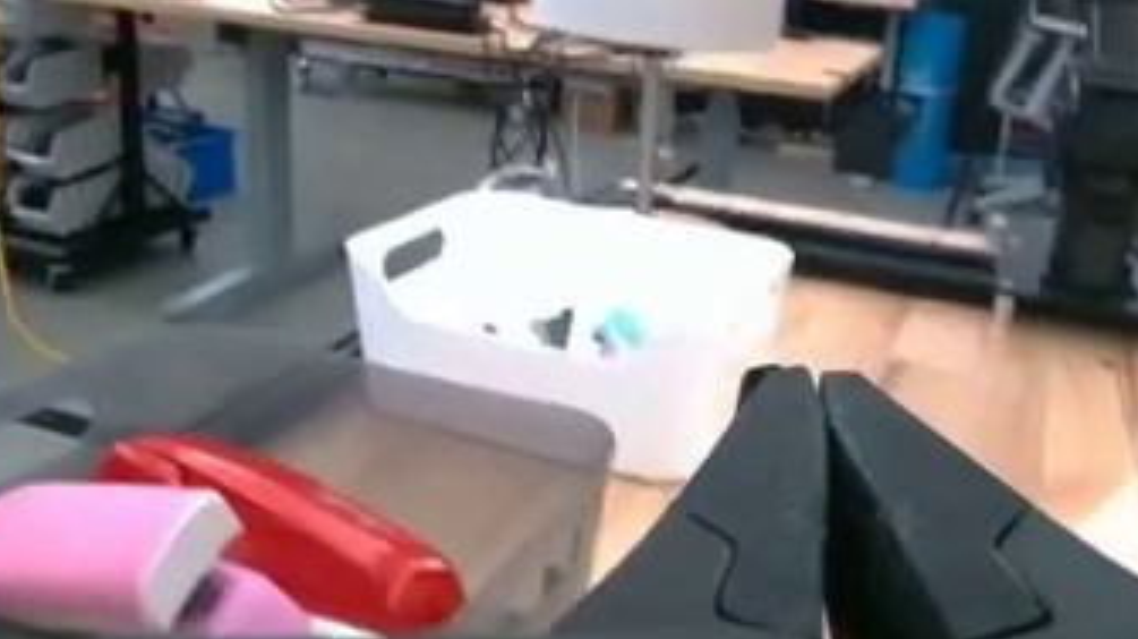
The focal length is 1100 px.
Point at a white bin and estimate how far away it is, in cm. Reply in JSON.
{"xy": [497, 260], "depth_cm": 62.7}
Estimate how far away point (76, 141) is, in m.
2.852
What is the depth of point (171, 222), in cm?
319.5
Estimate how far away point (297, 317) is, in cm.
282.7
